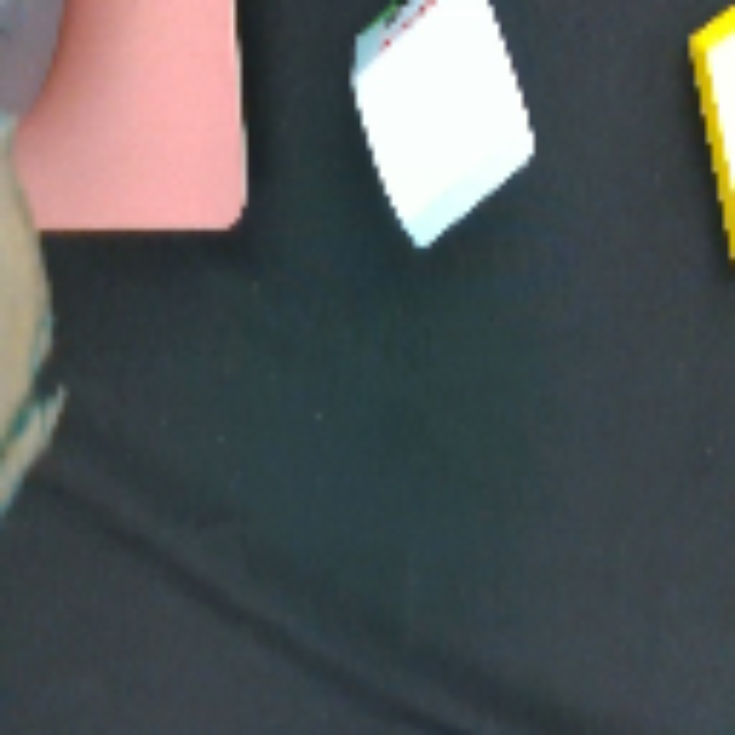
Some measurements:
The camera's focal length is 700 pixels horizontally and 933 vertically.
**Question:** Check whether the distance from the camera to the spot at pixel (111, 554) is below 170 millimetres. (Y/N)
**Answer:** N

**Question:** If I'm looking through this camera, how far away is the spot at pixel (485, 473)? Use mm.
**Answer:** 369 millimetres or so.

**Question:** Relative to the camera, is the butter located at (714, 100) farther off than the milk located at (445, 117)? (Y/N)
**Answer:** Y

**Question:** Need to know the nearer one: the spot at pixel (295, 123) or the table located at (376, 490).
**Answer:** The spot at pixel (295, 123) is in front.

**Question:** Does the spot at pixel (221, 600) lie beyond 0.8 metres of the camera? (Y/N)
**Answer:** N

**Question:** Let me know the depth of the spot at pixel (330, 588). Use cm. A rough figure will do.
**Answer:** The depth is 39 centimetres.

